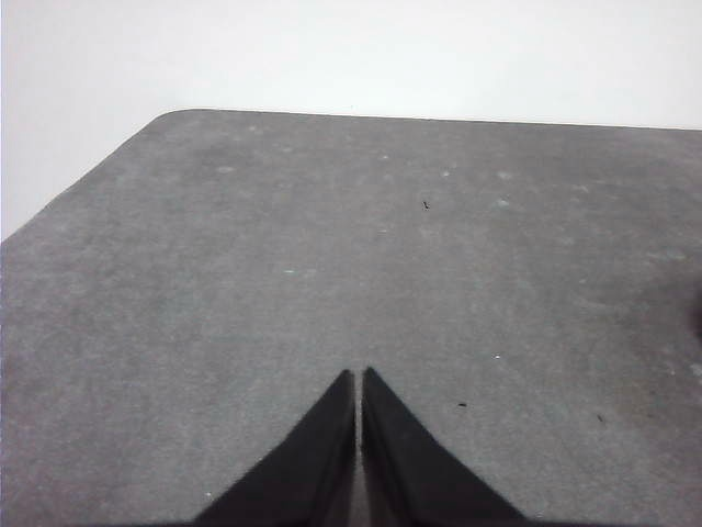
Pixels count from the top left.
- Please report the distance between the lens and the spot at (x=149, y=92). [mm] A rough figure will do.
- 693 millimetres
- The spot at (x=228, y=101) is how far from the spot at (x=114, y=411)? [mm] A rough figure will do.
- 536 millimetres
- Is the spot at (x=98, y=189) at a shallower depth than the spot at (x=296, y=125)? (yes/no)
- yes
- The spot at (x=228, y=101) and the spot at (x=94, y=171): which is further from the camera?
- the spot at (x=228, y=101)
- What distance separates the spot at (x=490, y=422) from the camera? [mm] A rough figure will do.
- 265 millimetres
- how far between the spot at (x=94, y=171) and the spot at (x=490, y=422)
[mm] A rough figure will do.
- 466 millimetres
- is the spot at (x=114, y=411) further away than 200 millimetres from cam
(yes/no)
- yes
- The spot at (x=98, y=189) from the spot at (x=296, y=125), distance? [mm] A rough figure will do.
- 276 millimetres
